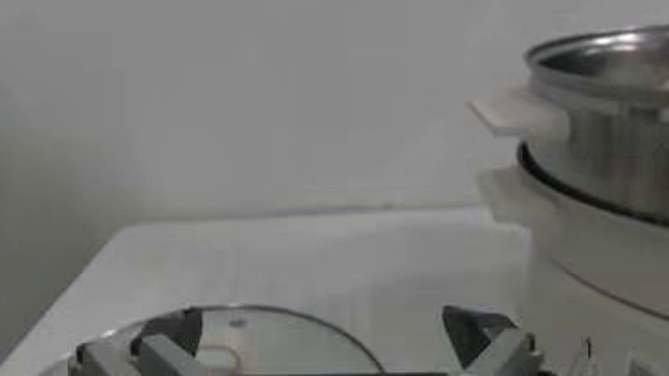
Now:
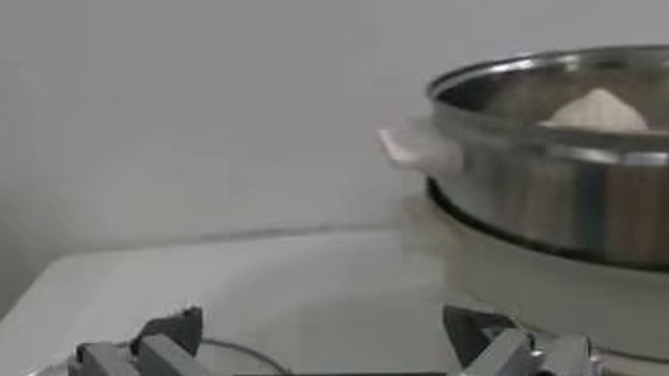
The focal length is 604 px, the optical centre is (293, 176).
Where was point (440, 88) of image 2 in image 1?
[540, 56]
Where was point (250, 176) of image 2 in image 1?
[318, 153]
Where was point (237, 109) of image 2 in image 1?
[309, 83]
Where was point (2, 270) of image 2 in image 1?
[70, 236]
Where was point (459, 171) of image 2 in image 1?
[564, 138]
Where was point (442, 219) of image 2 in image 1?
[539, 191]
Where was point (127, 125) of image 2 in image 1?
[198, 96]
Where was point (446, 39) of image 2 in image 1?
[529, 16]
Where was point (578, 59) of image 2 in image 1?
out of view
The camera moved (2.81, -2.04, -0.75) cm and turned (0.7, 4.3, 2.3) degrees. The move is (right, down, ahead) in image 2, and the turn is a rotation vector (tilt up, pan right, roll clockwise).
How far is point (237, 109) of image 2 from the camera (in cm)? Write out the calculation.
In image 1: (309, 83)
Lens distortion: small
With the camera's turn undone = (309, 83) rotated by (-0.7, -4.3, -2.3) degrees = (260, 91)
Parallax in x = 260 - 237 = 23 px
Pixels from centre = 260 - 293 = -33 px
Depth = (focal length × move right - pixels from centre × move ahead) / parallax = (604 × 2.81 - (-33) × (-0.75)) / 23 = (1697.24 - 24.75) / 23 = 1672.49 / 23 = 72.7 cm
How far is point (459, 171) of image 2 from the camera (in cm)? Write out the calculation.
In image 1: (564, 138)
Lens distortion: small
With the camera's turn undone = (564, 138) rotated by (-0.7, -4.3, -2.3) degrees = (510, 137)
Parallax in x = 510 - 459 = 51 px
Pixels from centre = 510 - 293 = 217 px
Depth = (focal length × move right - pixels from centre × move ahead) / parallax = (604 × 2.81 - 217 × (-0.75)) / 51 = (1697.24 - (-162.75)) / 51 = 1859.99 / 51 = 36.5 cm
